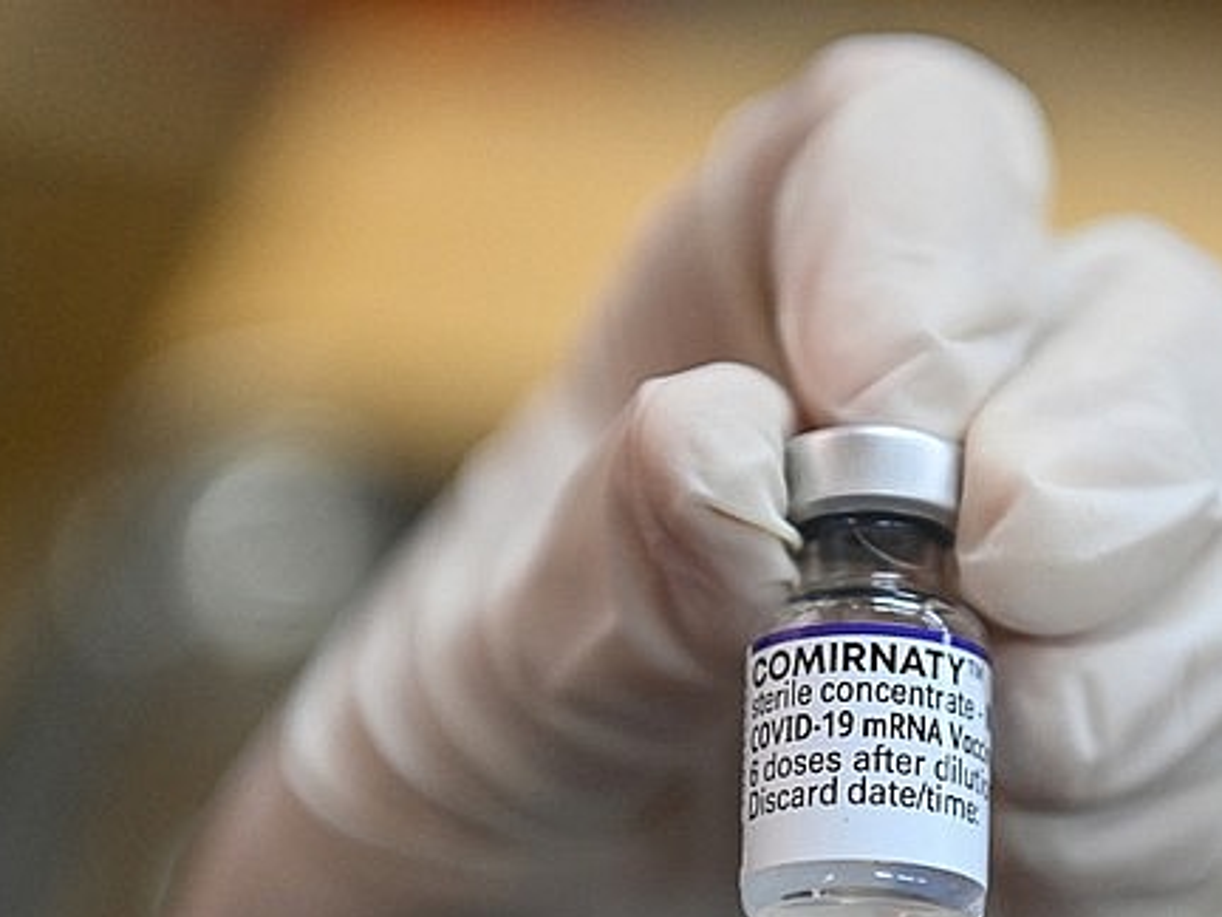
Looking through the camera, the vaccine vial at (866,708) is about 23.3 centimetres away.
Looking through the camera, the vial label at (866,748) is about 23.2 centimetres away.
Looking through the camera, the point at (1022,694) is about 26.6 centimetres away.
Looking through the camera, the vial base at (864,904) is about 24.0 centimetres away.
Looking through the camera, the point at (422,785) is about 29.6 centimetres away.
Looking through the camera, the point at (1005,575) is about 25.5 centimetres away.
